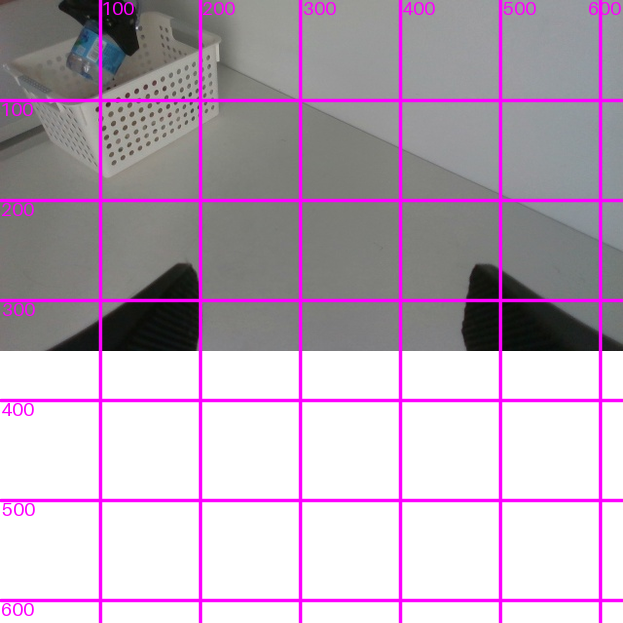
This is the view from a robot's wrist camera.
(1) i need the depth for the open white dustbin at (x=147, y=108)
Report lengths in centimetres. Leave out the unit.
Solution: 66.8
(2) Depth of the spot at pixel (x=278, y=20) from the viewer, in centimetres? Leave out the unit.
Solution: 78.6
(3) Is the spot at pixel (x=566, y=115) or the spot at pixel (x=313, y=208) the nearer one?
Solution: spot at pixel (x=566, y=115)
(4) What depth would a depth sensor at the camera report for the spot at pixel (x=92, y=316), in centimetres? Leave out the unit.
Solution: 50.4
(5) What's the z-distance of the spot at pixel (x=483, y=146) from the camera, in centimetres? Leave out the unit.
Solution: 65.3
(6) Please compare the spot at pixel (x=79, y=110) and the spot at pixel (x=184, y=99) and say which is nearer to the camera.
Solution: spot at pixel (x=79, y=110)
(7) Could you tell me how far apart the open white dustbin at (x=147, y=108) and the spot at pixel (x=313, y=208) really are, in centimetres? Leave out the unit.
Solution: 29.3
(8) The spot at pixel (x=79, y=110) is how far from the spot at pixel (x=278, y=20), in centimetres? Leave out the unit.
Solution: 37.4
